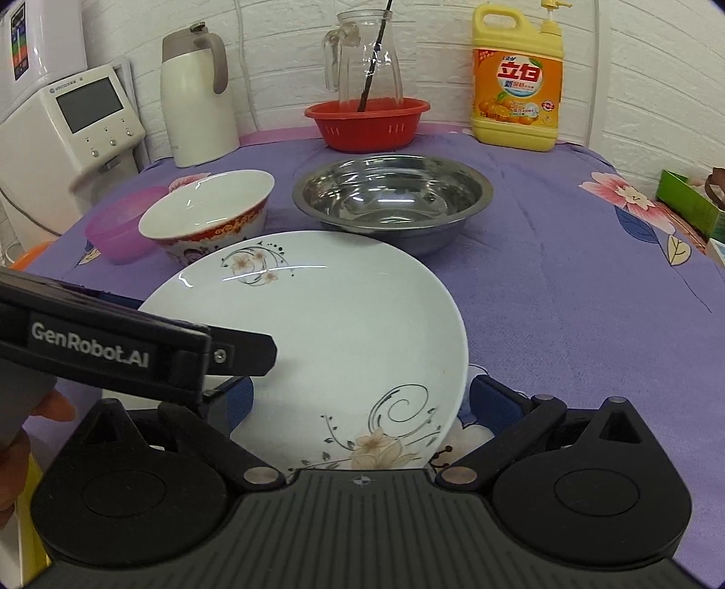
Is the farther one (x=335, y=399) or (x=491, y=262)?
(x=491, y=262)

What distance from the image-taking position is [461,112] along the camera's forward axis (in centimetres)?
51.8

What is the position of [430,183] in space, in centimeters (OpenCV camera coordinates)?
(5.3, -8.7, 25.2)

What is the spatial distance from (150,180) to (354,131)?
14.05 inches

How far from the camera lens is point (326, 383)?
15.6cm

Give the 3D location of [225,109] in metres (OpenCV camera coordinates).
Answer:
(-0.233, -0.314, 0.477)

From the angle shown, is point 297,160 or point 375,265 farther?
point 297,160

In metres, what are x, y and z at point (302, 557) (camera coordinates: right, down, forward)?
(-0.009, 0.037, 0.037)

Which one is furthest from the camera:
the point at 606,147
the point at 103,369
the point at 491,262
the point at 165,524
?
the point at 606,147

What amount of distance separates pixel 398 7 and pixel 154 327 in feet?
1.969

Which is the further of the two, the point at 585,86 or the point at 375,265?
the point at 585,86

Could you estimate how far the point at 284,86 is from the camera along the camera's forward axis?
52.1 centimetres

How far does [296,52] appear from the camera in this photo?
0.477 meters

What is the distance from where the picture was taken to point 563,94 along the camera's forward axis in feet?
1.488

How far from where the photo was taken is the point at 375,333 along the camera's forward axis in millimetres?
168

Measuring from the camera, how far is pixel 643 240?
0.231m

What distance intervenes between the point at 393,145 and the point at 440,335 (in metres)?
0.361

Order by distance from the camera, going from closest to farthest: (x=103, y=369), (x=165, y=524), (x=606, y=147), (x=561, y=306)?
(x=165, y=524)
(x=103, y=369)
(x=561, y=306)
(x=606, y=147)

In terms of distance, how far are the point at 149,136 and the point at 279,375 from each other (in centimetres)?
72.8

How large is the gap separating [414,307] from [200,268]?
0.130m

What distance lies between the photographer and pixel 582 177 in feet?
1.154

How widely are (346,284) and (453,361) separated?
8.3 cm

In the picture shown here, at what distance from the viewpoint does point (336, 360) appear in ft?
0.541
